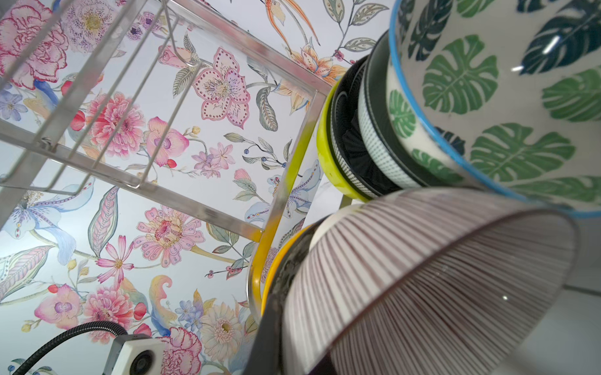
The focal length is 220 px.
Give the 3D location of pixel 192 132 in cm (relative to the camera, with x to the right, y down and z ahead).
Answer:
(-26.3, -12.4, 51.5)

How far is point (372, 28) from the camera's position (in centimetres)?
36.8

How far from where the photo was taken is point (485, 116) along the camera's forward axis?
5.66 inches

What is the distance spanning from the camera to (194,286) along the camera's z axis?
543mm

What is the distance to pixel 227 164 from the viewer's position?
21.47 inches

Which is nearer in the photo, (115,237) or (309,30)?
(309,30)

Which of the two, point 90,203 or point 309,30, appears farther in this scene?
point 90,203

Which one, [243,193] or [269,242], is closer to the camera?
[269,242]

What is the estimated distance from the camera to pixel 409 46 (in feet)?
0.420

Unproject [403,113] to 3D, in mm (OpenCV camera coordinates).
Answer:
(46, -31, 101)

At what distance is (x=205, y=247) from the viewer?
545mm

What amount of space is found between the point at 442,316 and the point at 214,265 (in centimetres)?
53.6

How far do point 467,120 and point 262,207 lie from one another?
19.35 inches

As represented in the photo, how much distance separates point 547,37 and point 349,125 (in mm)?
110

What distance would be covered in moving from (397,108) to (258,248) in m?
0.153

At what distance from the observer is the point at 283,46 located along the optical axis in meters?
0.501

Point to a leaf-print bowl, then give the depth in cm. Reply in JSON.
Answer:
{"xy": [491, 96], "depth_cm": 14.5}

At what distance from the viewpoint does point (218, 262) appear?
21.92 inches

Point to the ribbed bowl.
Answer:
(422, 283)
